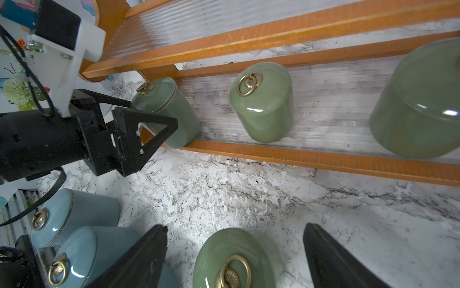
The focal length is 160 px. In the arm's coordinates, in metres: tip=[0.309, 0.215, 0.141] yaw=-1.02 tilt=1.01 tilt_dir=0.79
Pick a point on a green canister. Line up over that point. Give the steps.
Green canister: at (234, 259)
Going straight down, the gripper lands at: (268, 237)
Gap right in the picture ≈ -0.010 m
Gap up in the picture ≈ -0.014 m
Picture right, in the arm's axes = (cos(yaw), sin(yaw)) = (cos(-1.02), sin(-1.02)) = (0.523, -0.852)
Picture up, in the arm's axes = (-sin(yaw), cos(yaw)) = (0.852, 0.523)
Move = gap right × picture right + gap up × picture up = -0.010 × (0.523, -0.852) + (-0.014) × (0.852, 0.523) = (-0.017, 0.001) m
Goal = tip + move = (0.309, 0.215) + (-0.017, 0.001) = (0.292, 0.216) m
Length of the move = √((-0.017)² + 0.001²) = 0.017 m
Lined up already (within 0.02 m)? 0.017 < 0.02, so yes
